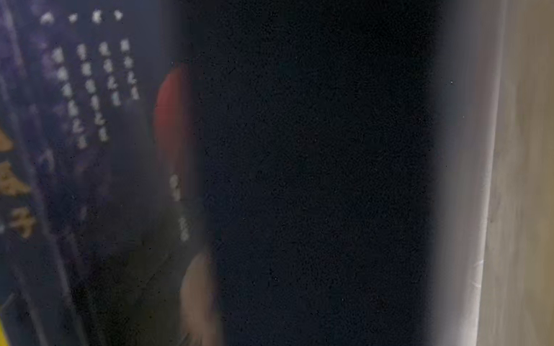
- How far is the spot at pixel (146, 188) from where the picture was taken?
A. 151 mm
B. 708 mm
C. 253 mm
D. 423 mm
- A
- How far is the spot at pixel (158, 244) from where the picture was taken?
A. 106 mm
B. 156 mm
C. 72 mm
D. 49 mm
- B
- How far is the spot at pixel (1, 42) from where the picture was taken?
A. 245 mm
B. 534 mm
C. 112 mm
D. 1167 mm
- C
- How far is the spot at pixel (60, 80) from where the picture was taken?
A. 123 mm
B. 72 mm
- A
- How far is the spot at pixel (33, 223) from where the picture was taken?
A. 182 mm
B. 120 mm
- B
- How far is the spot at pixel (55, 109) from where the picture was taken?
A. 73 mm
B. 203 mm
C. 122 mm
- C
